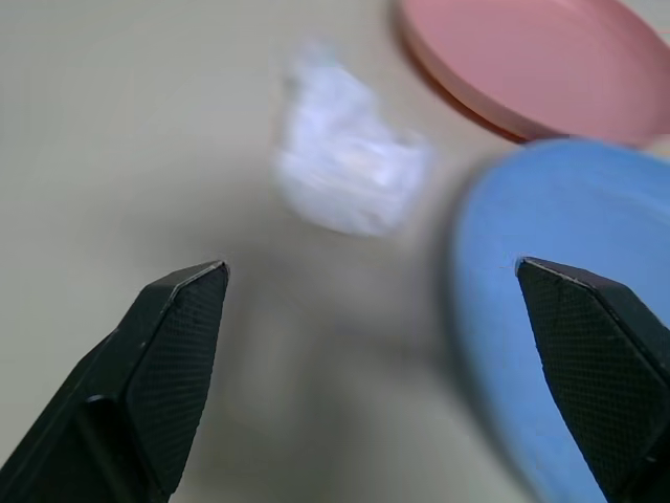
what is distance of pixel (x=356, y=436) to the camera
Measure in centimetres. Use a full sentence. From the viewpoint of this photo, pixel (x=356, y=436) is 12.9cm away.
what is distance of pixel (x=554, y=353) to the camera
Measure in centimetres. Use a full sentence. From the viewpoint of this photo, pixel (x=554, y=353) is 8.4cm away.
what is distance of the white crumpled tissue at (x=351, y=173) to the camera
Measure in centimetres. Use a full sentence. From the viewpoint of this photo, the white crumpled tissue at (x=351, y=173) is 18.0cm away.
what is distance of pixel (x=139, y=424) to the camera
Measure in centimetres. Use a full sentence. From the viewpoint of this photo, pixel (x=139, y=424) is 6.0cm away.
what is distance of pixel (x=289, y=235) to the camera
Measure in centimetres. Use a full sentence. From the viewpoint of this photo, pixel (x=289, y=235) is 17.1cm away.
